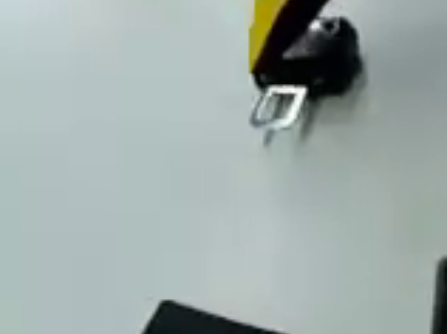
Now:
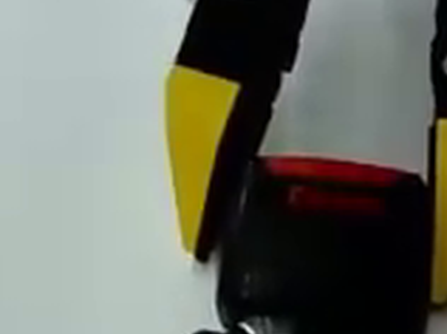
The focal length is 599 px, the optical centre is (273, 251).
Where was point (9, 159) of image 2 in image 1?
[72, 190]
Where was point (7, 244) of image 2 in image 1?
[64, 246]
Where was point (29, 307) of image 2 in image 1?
[73, 285]
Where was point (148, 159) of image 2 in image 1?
[165, 190]
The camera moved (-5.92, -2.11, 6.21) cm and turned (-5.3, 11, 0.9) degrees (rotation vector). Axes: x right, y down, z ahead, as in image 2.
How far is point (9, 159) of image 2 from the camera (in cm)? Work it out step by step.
Match in image 1: (72, 190)
Lens distortion: too large to triangulate
Estimated depth ~ 18.8 cm
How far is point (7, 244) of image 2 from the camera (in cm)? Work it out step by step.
Match in image 1: (64, 246)
Lens distortion: too large to triangulate
Estimated depth ~ 16.9 cm
